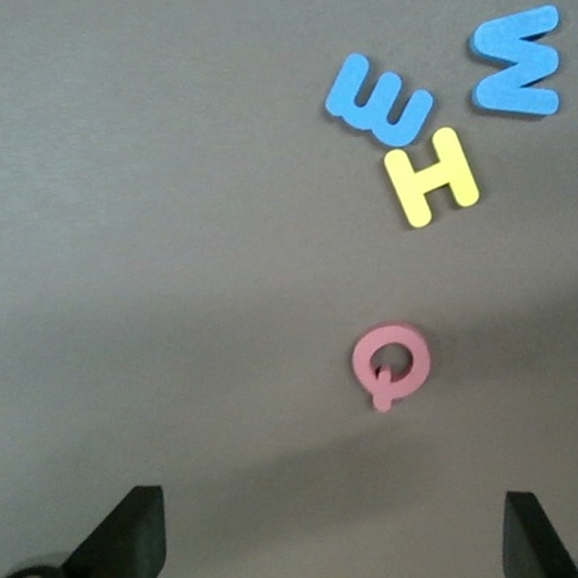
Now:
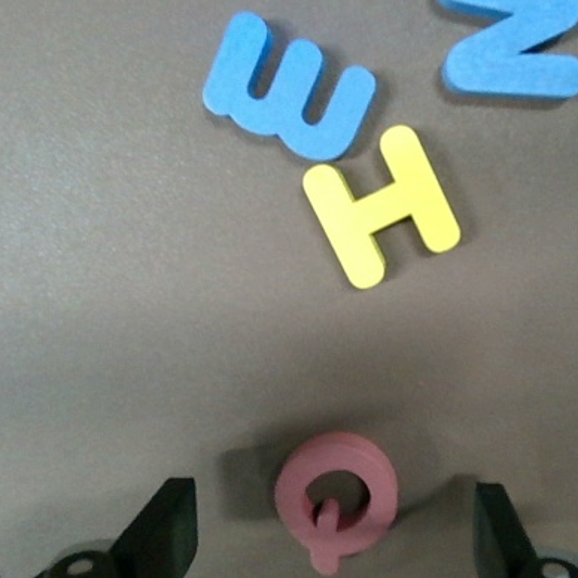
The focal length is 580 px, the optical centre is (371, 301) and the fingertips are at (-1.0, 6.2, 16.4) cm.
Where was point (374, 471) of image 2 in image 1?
[417, 345]
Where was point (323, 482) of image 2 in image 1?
[382, 350]
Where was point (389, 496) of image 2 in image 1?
[426, 362]
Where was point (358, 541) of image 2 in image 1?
[405, 389]
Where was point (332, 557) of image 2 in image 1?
[387, 400]
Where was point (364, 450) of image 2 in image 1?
[411, 331]
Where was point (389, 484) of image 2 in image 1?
[426, 354]
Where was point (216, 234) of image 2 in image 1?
[325, 190]
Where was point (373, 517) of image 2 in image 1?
[414, 374]
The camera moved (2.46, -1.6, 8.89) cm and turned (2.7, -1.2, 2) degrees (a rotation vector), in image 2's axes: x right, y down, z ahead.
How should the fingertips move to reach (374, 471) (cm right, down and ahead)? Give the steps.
Match in image 1: (417, 345)
Lens distortion: small
Without the rotation = (417, 345) rotated by (-2.7, 1.2, -2) degrees = (431, 371)
Disparity in y = 371 − 471 = -100 px
Pixels from centre = 371 − 301 = 70 px
Depth = (focal length × move down − pixels from centre × move ahead) / disparity = (580 × (-1.6) − 70 × 8.89) / (-100) = (-928 − 622.3) / (-100) = -1550.3 / (-100) = 15.5 cm
Right of the camera = (x − centre x) × depth / focal length = (374 − 371) × 15.5 / 580 = 0.1 cm
Down from the camera = (y − centre y) × depth / focal length = (471 − 301) × 15.5 / 580 = 4.5 cm
Offset = (right, down, depth) − fingertips = (0.1, 4.5, 15.5) − (-1.0, 6.2, 16.4) = (1.1, -1.7, -0.9) cm
Between the fingers? maybe
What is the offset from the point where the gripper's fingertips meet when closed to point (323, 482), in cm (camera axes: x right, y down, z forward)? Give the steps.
Match in image 1: (382, 350)
Lens distortion: small
Without the rotation = (382, 350) rotated by (-2.7, 1.2, -2) degrees = (396, 377)
Disparity in y = 377 − 482 = -105 px
Pixels from centre = 377 − 301 = 76 px
Depth = (focal length × move down − pixels from centre × move ahead) / disparity = (580 × (-1.6) − 76 × 8.89) / (-105) = (-928 − 675.64) / (-105) = -1603.64 / (-105) = 15.3 cm
Right of the camera = (x − centre x) × depth / focal length = (323 − 371) × 15.3 / 580 = -1.3 cm
Down from the camera = (y − centre y) × depth / focal length = (482 − 301) × 15.3 / 580 = 4.8 cm
Offset = (right, down, depth) − fingertips = (-1.3, 4.8, 15.3) − (-1.0, 6.2, 16.4) = (-0.3, -1.4, -1.1) cm
Between the fingers? maybe
